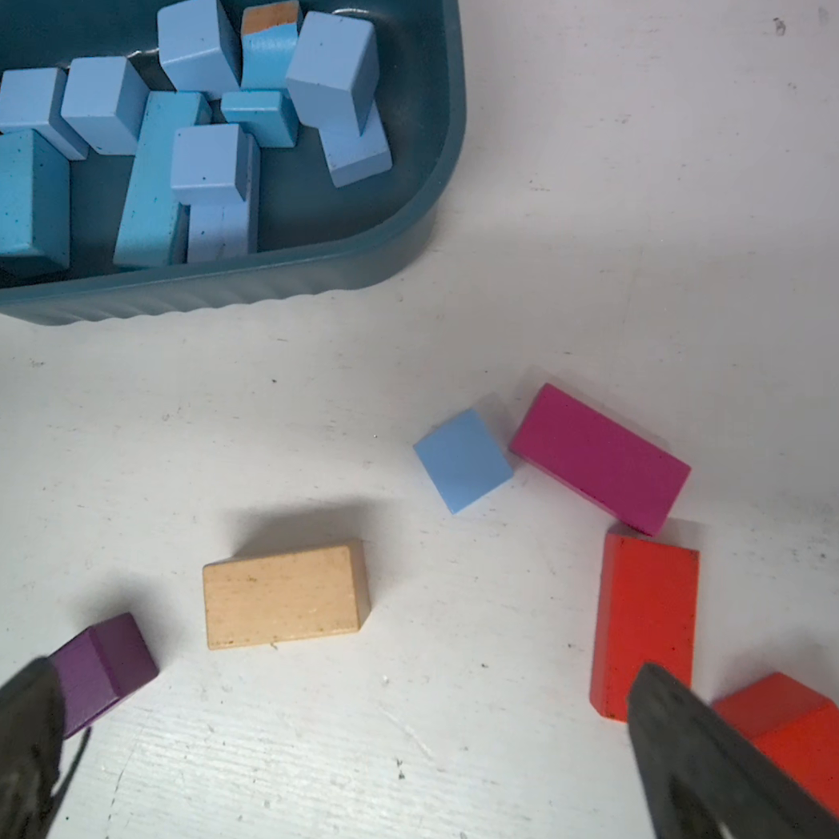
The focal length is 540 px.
The pink block near (x=570, y=441) is roughly 2.9 cm across.
The object referred to as the plain wood block near (x=298, y=595) is roughly 6.2 cm long.
The distance from the red block near (x=794, y=724) to the plain wood block near (x=298, y=595) is 16.7 cm.
